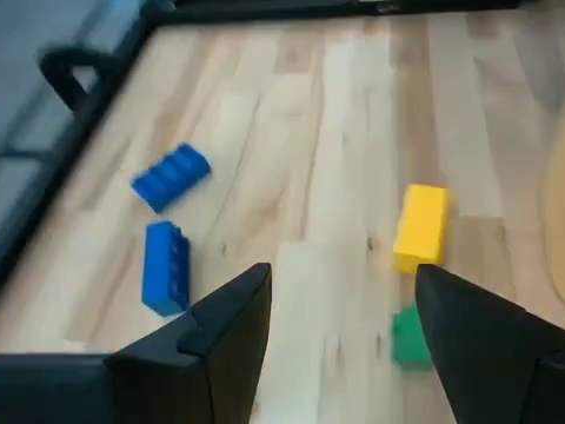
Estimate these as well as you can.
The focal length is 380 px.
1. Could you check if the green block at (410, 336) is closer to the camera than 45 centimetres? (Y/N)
Y
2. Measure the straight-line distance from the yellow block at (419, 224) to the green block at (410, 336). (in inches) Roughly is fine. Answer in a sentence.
The distance separating the yellow block at (419, 224) and the green block at (410, 336) is roughly 3 inches.
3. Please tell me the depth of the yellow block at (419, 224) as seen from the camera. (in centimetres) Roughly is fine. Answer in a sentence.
From where the picture was taken, the yellow block at (419, 224) is about 26 centimetres away.
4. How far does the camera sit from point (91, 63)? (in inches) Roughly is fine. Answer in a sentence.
Along the camera's viewing axis, point (91, 63) is 18 inches out.
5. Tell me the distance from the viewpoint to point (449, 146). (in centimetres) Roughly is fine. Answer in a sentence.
The z-distance from the camera to point (449, 146) is 33 centimetres.
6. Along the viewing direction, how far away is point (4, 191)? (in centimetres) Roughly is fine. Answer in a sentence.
In this image, the depth of point (4, 191) is roughly 181 centimetres.
